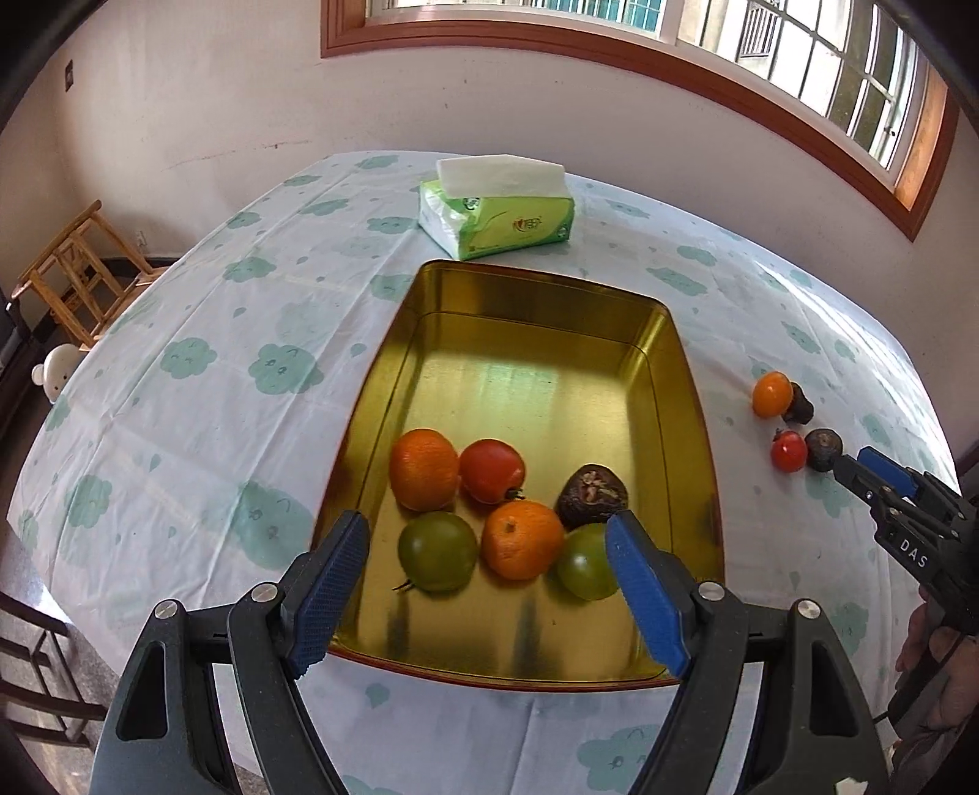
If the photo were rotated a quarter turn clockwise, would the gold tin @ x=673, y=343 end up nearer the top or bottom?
bottom
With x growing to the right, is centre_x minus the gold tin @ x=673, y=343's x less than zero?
yes
